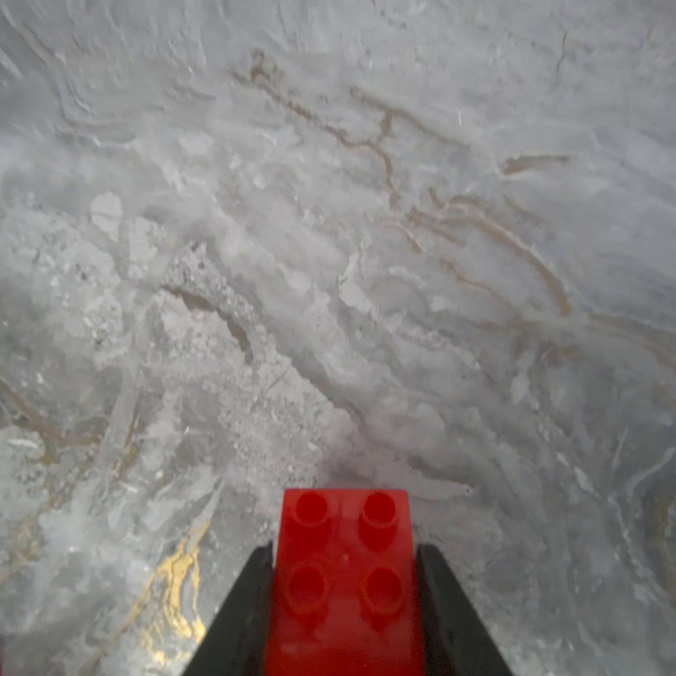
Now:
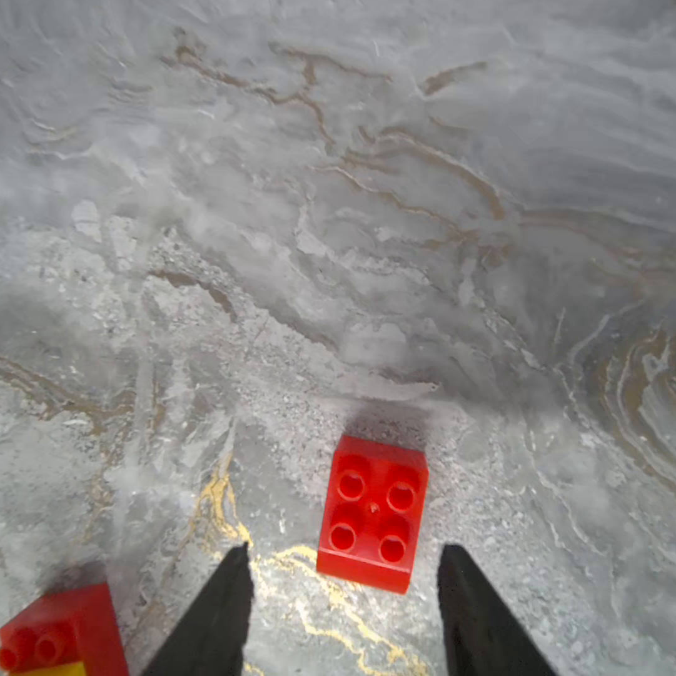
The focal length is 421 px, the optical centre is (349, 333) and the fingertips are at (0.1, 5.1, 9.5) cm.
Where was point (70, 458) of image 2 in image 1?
[2, 487]
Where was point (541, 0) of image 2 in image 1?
[629, 114]
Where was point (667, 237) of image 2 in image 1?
out of view
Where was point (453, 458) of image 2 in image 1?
[479, 584]
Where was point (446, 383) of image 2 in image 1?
[484, 488]
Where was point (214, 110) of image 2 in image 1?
[277, 136]
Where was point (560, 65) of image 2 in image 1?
[642, 177]
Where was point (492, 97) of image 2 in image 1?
[571, 192]
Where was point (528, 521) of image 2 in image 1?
out of view
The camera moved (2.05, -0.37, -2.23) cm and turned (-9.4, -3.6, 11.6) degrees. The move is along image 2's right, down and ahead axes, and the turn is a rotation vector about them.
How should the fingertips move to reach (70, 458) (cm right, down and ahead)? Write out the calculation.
In image 1: (2, 487)
Lens distortion: small, but non-square pixels can throw off triangulation
Estimated depth ≈ 17.1 cm
Right of the camera ≈ -11.4 cm
Down from the camera ≈ 4.7 cm
From the fingertips = (right, down, depth) − fingertips = (-11.4, 4.7, 17.1) − (0.1, 5.1, 9.5) = (-11.5, -0.4, 7.6) cm
Would closing now pinch that exact spot? no
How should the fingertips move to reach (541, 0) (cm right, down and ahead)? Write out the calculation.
In image 1: (629, 114)
Lens distortion: small
With the camera's turn undone = (629, 114) rotated by (9.4, 3.6, -11.6) degrees = (640, -63)
Disparity in x = 640 − 541 = 99 px
Pixels from centre = 640 − 349 = 291 px
Depth = (focal length × move right − pixels from centre × move ahead) / disparity = (421 × 2.05 − 291 × (-2.23)) / 99 = (863.05 − (-648.93)) / 99 = 1511.98 / 99 = 15.3 cm
Right of the camera ≈ 7.0 cm
Down from the camera ≈ -11.3 cm
From the fingertips = (right, down, depth) − fingertips = (7.0, -11.3, 15.3) − (0.1, 5.1, 9.5) = (6.9, -16.4, 5.8) cm
Would closing now pinch that exact spot? no
